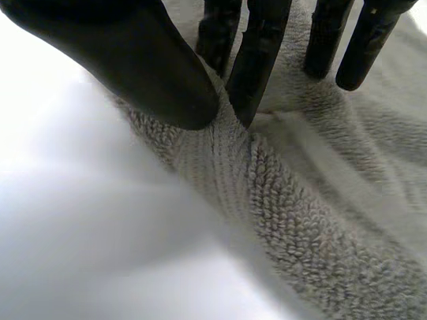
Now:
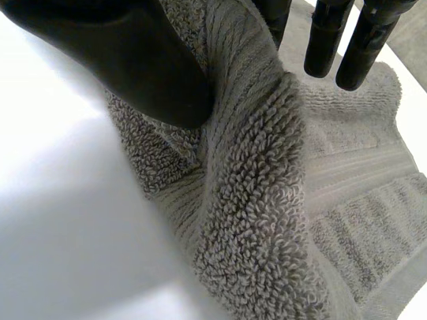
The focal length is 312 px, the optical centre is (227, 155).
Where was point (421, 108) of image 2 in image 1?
out of view
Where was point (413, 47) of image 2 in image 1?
out of view
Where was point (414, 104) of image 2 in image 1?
out of view
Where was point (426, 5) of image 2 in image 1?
out of view
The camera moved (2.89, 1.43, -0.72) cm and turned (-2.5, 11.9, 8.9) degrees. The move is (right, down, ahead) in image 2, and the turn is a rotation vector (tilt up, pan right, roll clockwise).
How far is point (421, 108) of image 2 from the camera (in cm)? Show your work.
Match in image 1: out of view, so can't triangulate
Depth by eye ≈ 52.6 cm
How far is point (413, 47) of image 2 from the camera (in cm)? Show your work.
Match in image 1: out of view, so can't triangulate
Depth by eye ≈ 62.0 cm
